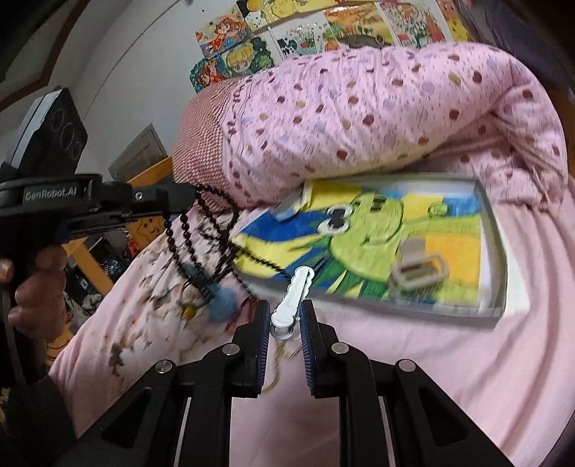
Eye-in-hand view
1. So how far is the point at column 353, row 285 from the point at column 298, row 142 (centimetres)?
24.4
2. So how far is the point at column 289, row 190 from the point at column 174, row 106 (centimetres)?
122.3
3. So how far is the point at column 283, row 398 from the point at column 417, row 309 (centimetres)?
14.4
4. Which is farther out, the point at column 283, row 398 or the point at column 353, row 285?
point at column 353, row 285
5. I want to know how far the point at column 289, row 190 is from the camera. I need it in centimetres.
44.0
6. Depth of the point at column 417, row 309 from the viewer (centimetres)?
16.1
